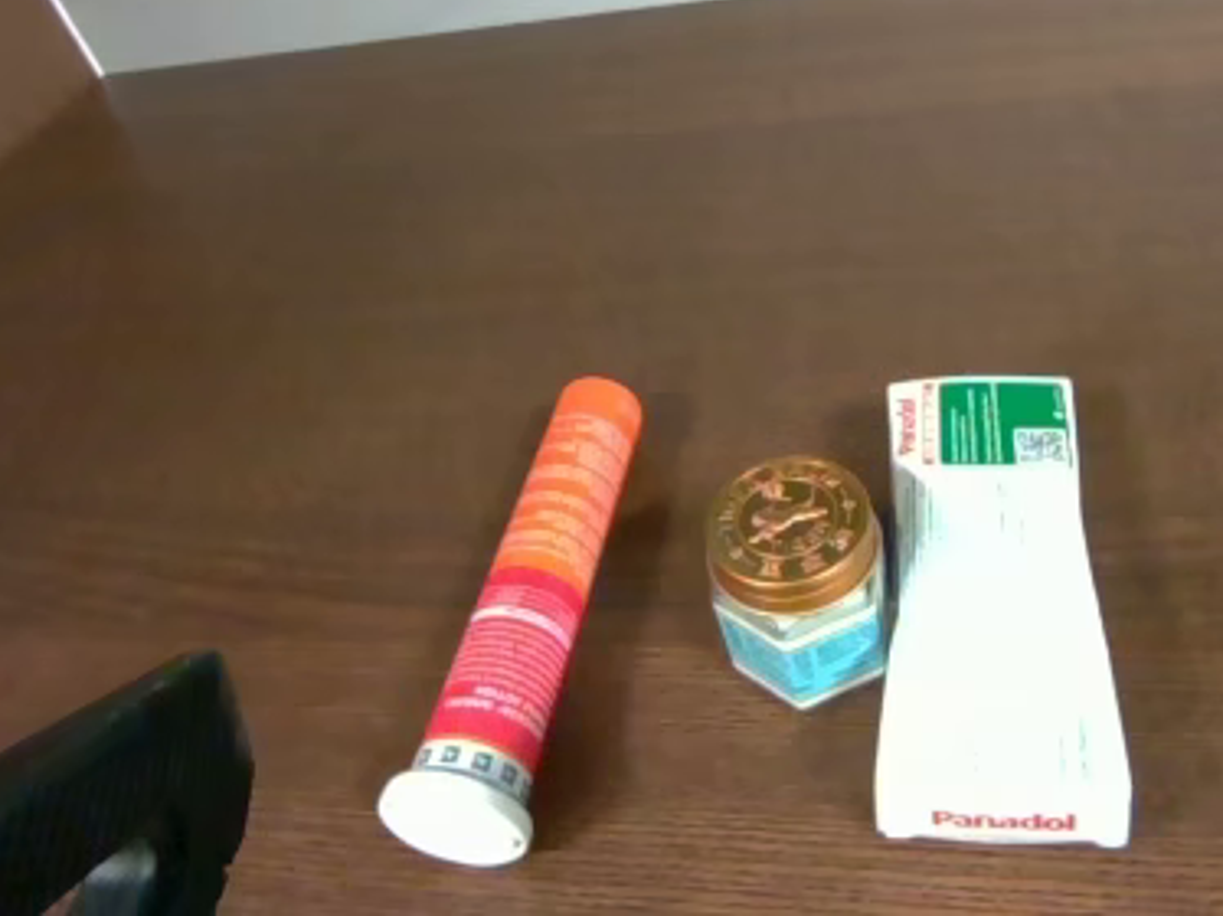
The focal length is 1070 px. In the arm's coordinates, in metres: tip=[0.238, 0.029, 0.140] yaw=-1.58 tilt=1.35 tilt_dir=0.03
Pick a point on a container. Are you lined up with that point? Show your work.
Container: pixel (799, 577)
Where the gripper would land, going straight down: below the picture
Gap right in the picture ~ -0.009 m
Gap up in the picture ~ 0.095 m
Picture right, in the arm's axes = (cos(yaw), sin(yaw)) = (cos(-1.58), sin(-1.58)) = (-0.009, -1.000)
Picture up, in the arm's axes = (-sin(yaw), cos(yaw)) = (1.000, -0.009)
Move = gap right * picture right + gap up * picture up = -0.009 * (-0.009, -1.000) + 0.095 * (1.000, -0.009) = (0.095, 0.008) m
Goal = tip + move = (0.238, 0.029) + (0.095, 0.008) = (0.333, 0.037) m
Length of the move = sqrt(0.095**2 + 0.008**2) = 0.095 m
Lined up (within 0.02 m)? 0.095 >= 0.02, so no
